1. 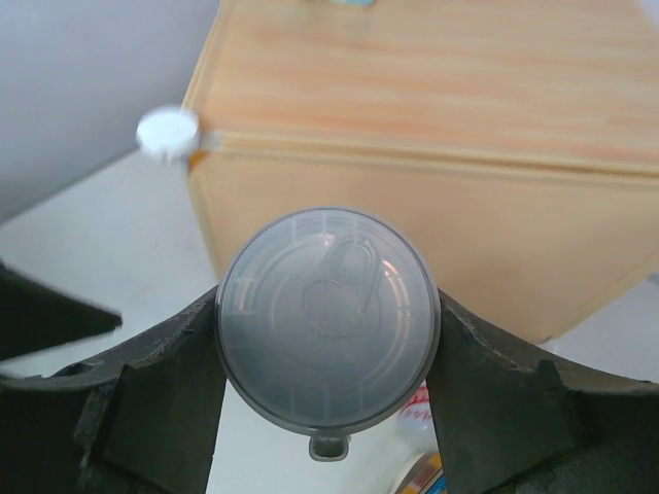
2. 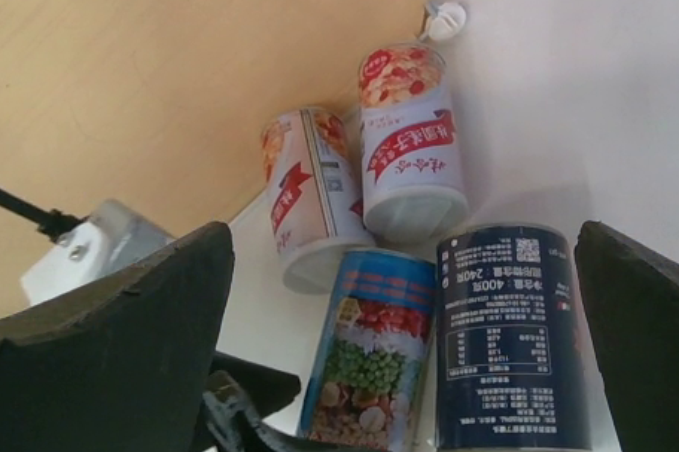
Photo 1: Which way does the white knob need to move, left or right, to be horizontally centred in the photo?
Right.
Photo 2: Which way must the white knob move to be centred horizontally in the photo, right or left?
Left.
